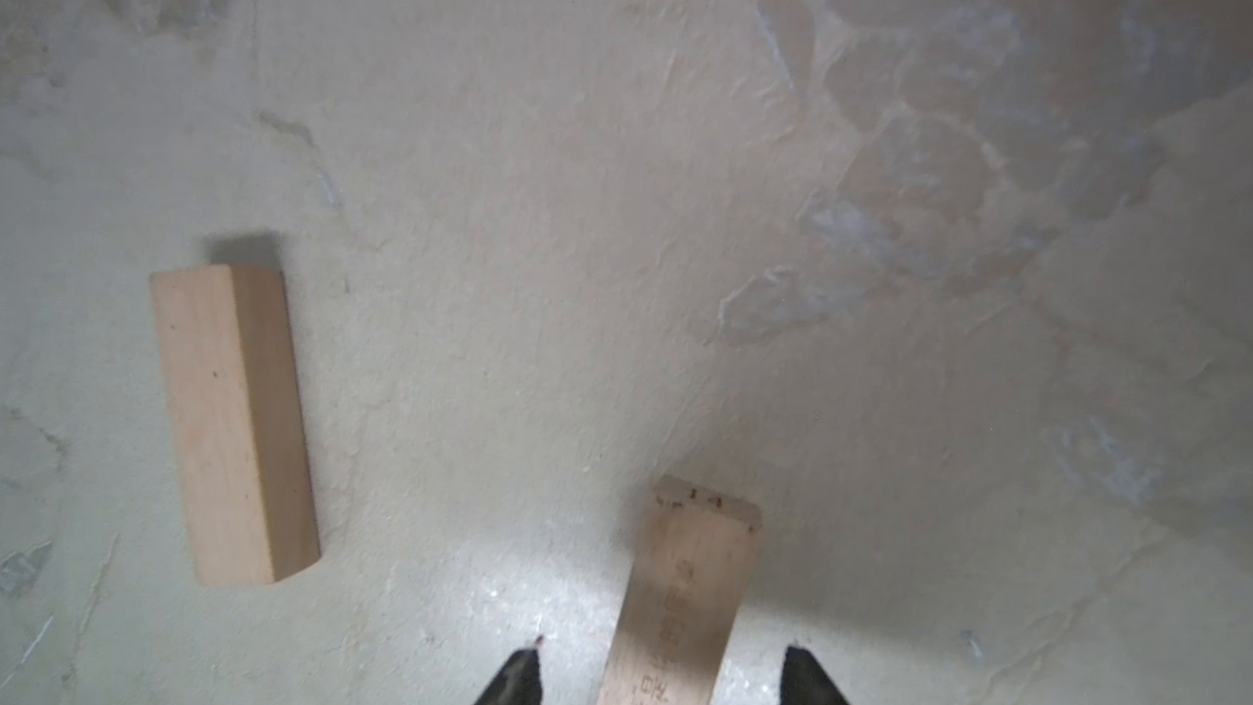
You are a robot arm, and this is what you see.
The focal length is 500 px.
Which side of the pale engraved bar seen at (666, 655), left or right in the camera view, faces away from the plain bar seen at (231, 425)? Right.
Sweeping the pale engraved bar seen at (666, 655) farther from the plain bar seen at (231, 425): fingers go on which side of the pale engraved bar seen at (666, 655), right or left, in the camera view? Left.
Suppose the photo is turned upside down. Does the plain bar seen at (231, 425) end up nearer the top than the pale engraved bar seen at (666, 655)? No.
